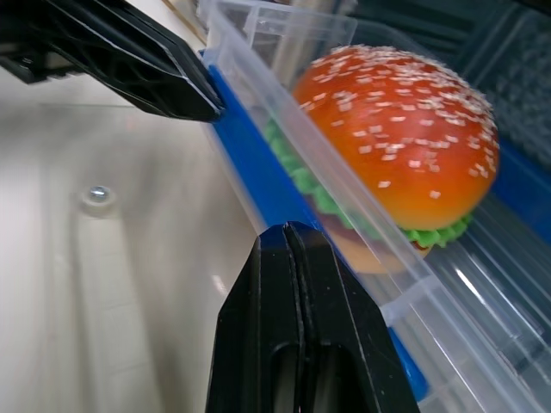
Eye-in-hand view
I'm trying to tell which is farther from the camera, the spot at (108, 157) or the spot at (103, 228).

the spot at (108, 157)

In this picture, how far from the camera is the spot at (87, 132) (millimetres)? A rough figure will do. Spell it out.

two hundred forty-seven millimetres

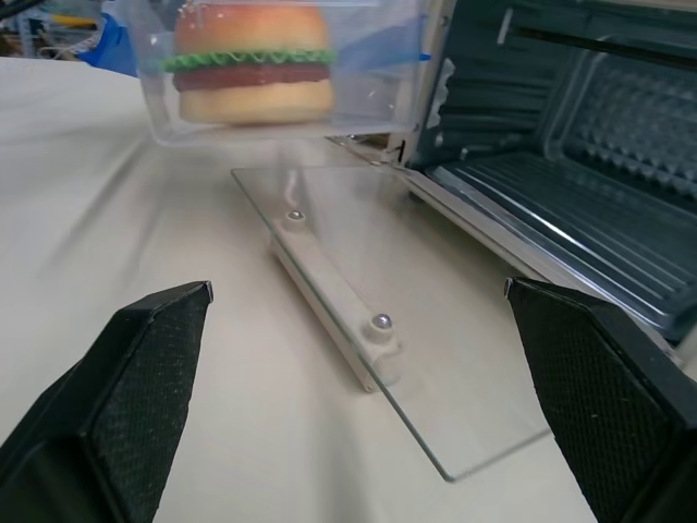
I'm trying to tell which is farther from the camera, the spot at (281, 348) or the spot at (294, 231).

the spot at (294, 231)

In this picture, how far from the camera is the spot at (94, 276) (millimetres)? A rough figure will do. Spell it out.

two hundred fifty-nine millimetres

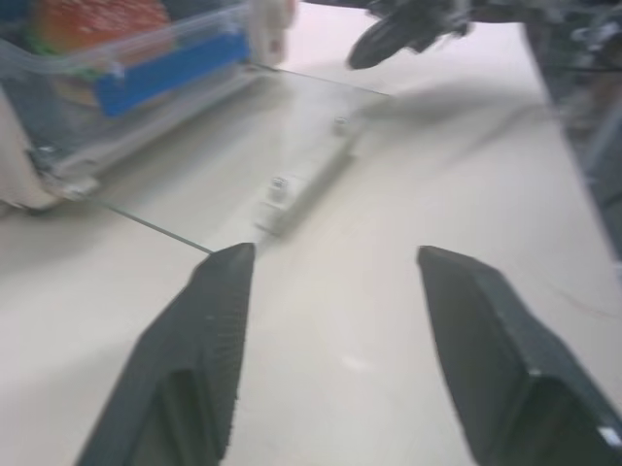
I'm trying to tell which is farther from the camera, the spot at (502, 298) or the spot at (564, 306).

the spot at (564, 306)

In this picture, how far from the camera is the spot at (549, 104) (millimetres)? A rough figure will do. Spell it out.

four hundred nine millimetres

